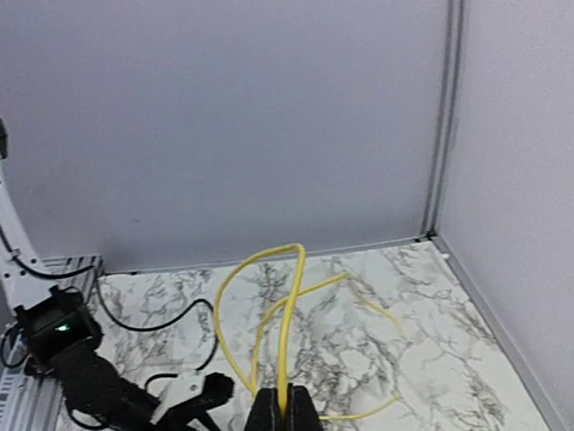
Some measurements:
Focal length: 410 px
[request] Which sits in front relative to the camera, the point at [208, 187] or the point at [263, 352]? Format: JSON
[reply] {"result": "point at [263, 352]"}
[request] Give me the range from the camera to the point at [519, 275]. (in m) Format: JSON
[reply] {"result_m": 0.588}
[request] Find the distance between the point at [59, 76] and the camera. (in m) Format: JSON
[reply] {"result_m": 0.615}
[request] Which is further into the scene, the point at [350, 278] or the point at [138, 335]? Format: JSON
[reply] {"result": "point at [350, 278]"}
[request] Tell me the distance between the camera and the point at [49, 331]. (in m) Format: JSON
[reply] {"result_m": 0.377}
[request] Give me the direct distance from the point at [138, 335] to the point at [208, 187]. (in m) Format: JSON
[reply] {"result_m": 0.306}
